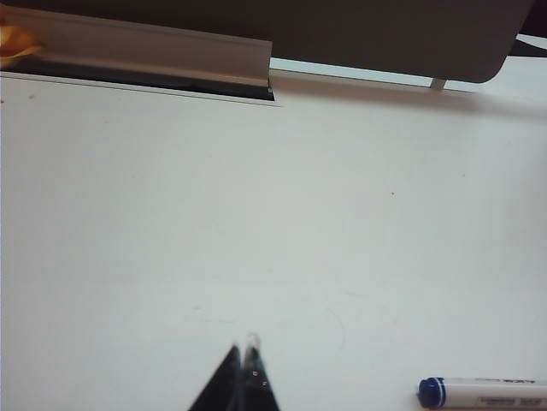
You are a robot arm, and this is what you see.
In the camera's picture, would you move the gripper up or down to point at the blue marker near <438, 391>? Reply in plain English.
The gripper, to aim squarely at the blue marker near <438, 391>, must move in the image down.
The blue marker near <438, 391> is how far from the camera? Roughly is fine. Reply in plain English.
The blue marker near <438, 391> sits 8 inches from the camera.
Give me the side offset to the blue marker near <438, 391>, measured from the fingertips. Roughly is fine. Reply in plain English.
The left/right displacement of the blue marker near <438, 391> relative to the tool tip is 4 inches to the right.
